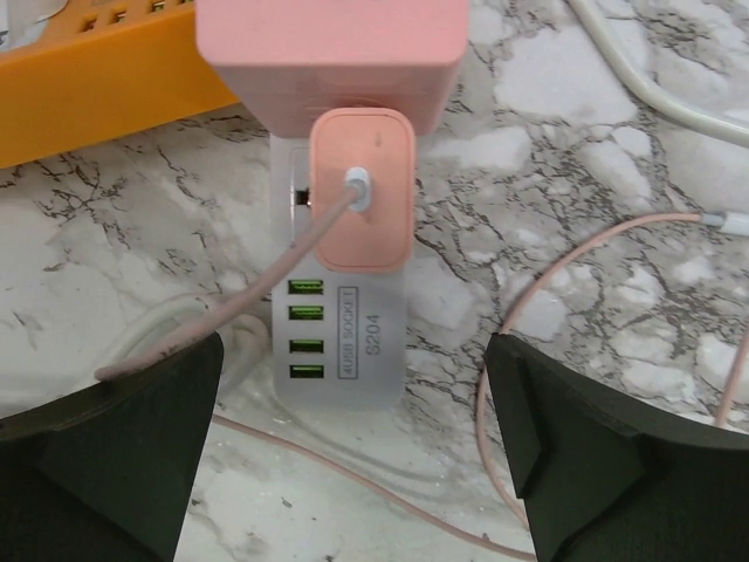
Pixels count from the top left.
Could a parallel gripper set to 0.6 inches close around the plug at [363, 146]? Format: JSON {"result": false}
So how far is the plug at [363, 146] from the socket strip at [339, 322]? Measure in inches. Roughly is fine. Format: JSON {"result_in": 3}
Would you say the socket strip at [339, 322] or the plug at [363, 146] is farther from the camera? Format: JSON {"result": "socket strip"}
